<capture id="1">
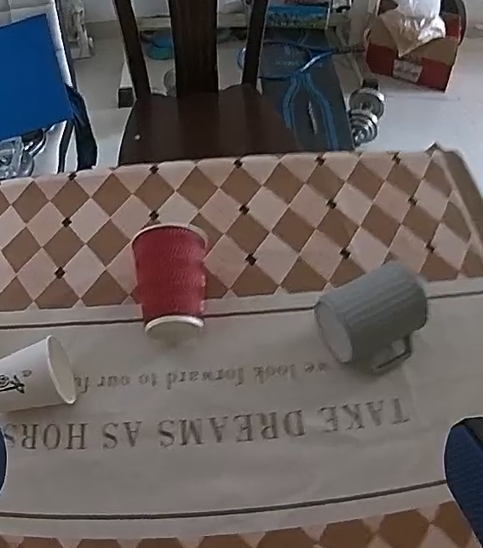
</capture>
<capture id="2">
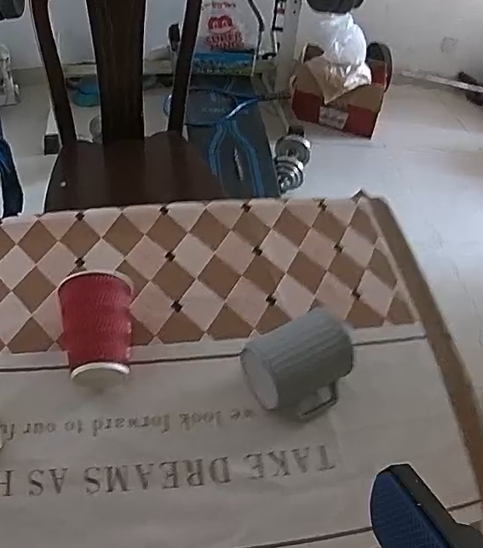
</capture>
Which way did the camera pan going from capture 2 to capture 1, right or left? left
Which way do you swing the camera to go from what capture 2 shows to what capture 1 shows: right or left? left
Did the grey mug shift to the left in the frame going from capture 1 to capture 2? yes
